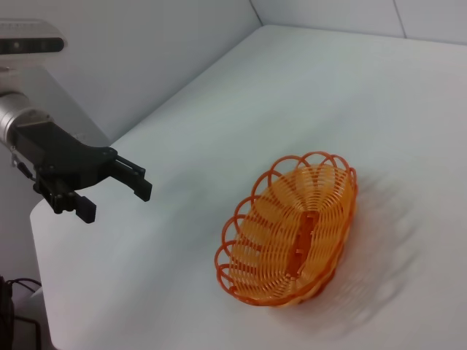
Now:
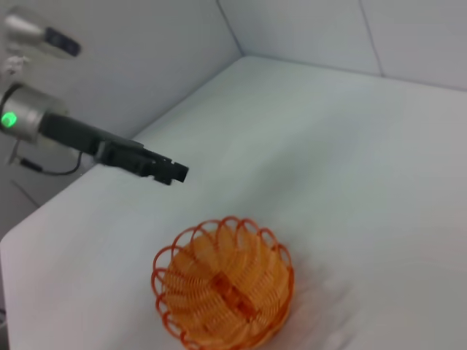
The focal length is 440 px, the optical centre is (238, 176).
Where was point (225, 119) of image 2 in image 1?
[246, 89]
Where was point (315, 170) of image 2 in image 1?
[338, 132]
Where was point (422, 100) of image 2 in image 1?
[446, 59]
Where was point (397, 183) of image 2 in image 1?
[421, 140]
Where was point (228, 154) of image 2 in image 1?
[250, 122]
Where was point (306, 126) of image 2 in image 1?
[328, 91]
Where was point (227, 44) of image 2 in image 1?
[246, 15]
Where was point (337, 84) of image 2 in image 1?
[359, 48]
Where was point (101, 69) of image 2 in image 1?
[123, 43]
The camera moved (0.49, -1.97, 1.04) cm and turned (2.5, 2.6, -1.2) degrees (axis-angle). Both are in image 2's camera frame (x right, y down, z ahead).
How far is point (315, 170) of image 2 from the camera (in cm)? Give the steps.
In image 1: (338, 132)
Lens distortion: small
With the camera's turn undone = (338, 132) rotated by (-2.5, -2.6, 1.2) degrees = (318, 154)
Parallax in y = 154 − 170 = -16 px
Pixels from centre = 154 − 176 = -22 px
Depth = (focal length × move down − pixels from centre × move ahead) ÷ parallax = (440 × (-1.97) − (-22) × 1.04) ÷ (-16) = (-866.8 − (-22.88)) ÷ (-16) = -843.92 ÷ (-16) = 52.7 cm
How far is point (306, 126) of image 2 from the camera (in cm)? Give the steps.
In image 1: (328, 91)
Lens distortion: small
With the camera's turn undone = (328, 91) rotated by (-2.5, -2.6, 1.2) degrees = (308, 113)
Parallax in y = 113 − 126 = -13 px
Pixels from centre = 113 − 176 = -63 px
Depth = (focal length × move down − pixels from centre × move ahead) ÷ parallax = (440 × (-1.97) − (-63) × 1.04) ÷ (-13) = (-866.8 − (-65.52)) ÷ (-13) = -801.28 ÷ (-13) = 61.6 cm
